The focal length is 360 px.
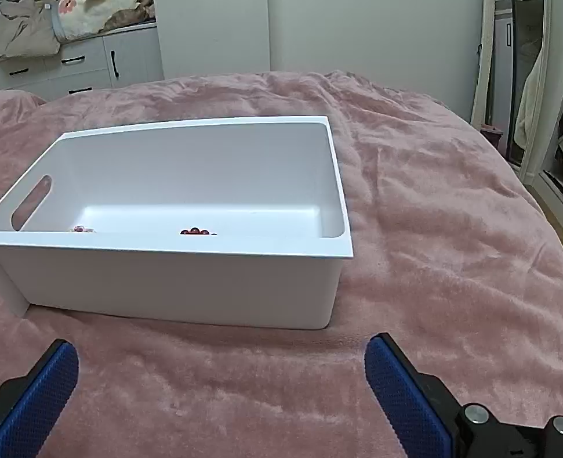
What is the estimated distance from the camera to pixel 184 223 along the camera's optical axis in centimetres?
36.2

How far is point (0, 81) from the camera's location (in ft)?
4.398

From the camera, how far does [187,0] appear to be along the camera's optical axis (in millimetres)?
970

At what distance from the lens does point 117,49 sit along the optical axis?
1.328m

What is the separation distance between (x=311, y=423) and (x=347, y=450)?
3.1 cm

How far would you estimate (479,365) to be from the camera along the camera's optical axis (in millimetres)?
219

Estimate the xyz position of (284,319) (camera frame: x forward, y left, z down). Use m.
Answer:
(0.255, -0.003, 0.066)

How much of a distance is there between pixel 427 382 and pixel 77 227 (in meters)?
0.363

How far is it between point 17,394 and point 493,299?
0.307m

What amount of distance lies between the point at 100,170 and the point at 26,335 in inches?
7.71

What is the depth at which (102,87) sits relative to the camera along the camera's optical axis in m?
1.454

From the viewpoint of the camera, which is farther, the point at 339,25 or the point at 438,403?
the point at 339,25

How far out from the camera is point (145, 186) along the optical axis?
0.364m

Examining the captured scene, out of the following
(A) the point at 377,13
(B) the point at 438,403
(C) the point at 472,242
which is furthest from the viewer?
(A) the point at 377,13

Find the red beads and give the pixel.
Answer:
(198, 231)

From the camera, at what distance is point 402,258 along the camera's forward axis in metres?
0.310

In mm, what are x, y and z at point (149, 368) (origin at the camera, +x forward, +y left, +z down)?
(236, 95, 104)
